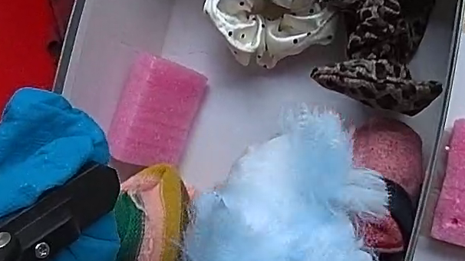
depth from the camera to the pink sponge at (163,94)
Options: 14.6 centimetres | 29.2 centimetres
29.2 centimetres
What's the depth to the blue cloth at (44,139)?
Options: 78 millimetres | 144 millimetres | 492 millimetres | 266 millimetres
144 millimetres
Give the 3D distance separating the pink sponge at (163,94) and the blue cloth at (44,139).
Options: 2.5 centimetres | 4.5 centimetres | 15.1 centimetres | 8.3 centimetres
15.1 centimetres
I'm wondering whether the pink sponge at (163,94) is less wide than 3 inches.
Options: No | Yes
Yes
